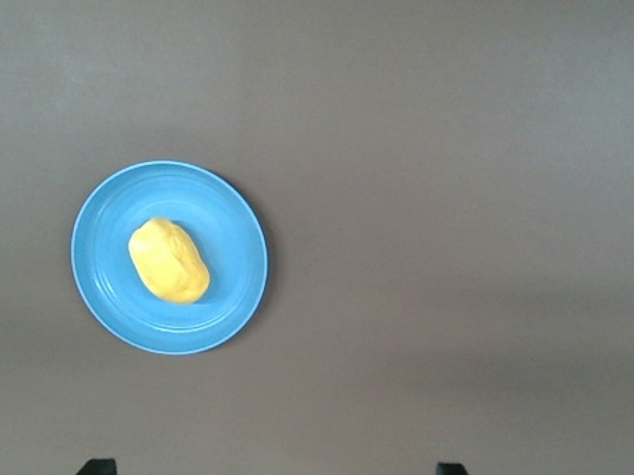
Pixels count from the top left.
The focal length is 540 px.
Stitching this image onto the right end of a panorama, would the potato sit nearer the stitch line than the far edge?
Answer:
yes
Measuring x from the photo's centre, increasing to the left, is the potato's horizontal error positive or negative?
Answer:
positive
